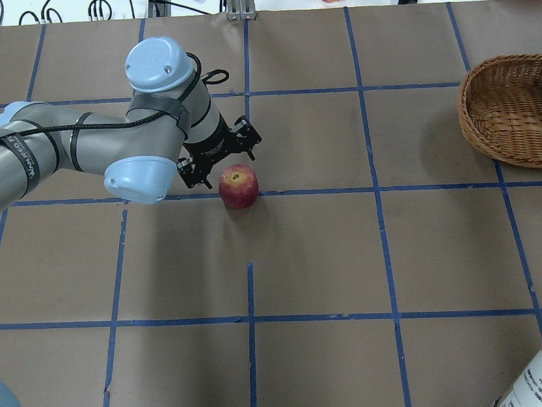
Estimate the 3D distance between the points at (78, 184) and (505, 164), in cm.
83.4
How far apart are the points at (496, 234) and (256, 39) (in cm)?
64.4
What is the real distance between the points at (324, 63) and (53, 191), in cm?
63.4
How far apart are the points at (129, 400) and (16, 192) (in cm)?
43.6
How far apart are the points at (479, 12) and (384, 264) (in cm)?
65.8
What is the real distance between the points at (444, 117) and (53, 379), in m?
0.889
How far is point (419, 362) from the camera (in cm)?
74.4
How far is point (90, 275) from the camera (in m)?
0.835
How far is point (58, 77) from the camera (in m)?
1.035
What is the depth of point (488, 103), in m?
0.916
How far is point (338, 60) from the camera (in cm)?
100.0
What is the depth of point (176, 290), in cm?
81.4
